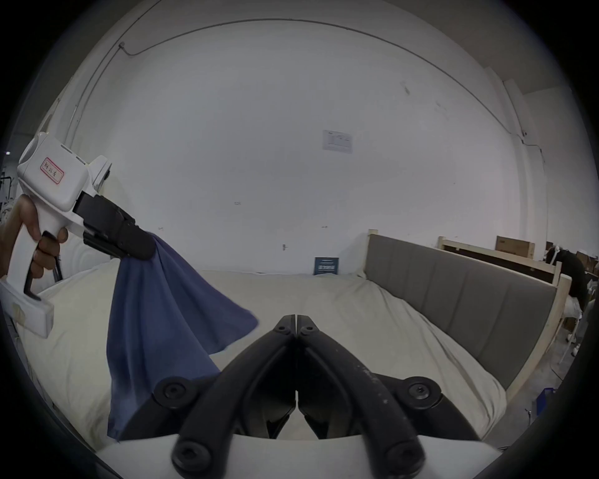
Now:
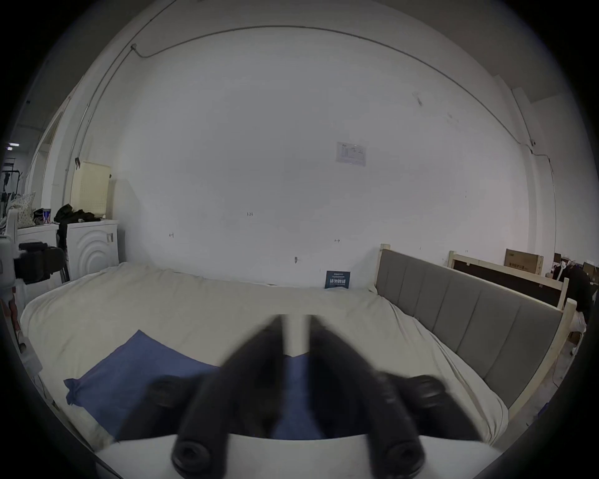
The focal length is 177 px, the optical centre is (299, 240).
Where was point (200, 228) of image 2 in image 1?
[189, 219]
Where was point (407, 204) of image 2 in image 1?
[395, 190]
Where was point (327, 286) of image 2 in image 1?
[315, 273]
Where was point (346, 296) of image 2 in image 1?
[335, 281]
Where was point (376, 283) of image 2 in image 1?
[364, 268]
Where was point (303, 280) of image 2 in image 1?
[292, 267]
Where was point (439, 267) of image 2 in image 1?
[426, 248]
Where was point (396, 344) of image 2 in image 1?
[385, 325]
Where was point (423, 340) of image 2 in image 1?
[412, 321]
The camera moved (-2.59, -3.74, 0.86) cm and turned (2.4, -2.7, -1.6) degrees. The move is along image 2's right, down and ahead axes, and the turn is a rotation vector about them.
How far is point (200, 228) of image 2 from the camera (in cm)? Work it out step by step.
Match in image 1: (189, 219)
Lens distortion: too large to triangulate
Depth: about 115.4 cm
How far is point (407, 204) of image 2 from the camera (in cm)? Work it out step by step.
Match in image 1: (395, 190)
Lens distortion: too large to triangulate
Depth: about 121.5 cm
